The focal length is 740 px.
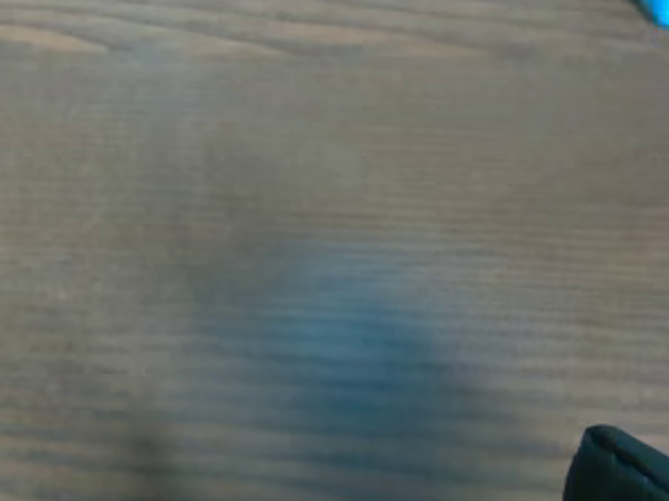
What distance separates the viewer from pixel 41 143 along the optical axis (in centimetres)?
25.7

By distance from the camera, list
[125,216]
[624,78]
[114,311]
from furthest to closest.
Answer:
1. [624,78]
2. [125,216]
3. [114,311]

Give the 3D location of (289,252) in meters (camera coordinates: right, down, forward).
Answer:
(-0.016, 0.001, 0.248)

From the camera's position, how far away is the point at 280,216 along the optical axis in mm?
256

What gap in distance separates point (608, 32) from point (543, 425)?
0.19 m

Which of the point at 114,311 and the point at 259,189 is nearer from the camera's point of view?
the point at 114,311

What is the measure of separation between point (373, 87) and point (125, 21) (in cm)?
10.8

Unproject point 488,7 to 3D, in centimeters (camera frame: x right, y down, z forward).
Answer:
(6.7, -10.8, 33.4)

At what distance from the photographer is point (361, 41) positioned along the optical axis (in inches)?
12.23

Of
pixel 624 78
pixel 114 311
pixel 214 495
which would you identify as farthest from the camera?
pixel 624 78

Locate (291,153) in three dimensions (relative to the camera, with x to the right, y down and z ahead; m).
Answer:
(-0.017, -0.036, 0.272)

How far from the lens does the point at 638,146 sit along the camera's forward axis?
0.30m

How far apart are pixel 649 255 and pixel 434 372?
0.09 m

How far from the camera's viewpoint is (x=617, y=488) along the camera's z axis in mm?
91

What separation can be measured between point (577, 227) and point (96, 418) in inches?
6.86

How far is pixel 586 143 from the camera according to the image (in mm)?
295

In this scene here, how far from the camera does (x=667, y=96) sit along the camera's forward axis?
317mm

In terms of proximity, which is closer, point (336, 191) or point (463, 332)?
point (463, 332)

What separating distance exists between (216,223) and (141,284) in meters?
0.03

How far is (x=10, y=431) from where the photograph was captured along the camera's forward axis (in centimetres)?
20.1

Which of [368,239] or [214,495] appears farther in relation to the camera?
[368,239]

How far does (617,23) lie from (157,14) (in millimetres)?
202

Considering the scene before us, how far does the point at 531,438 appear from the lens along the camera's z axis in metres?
0.23
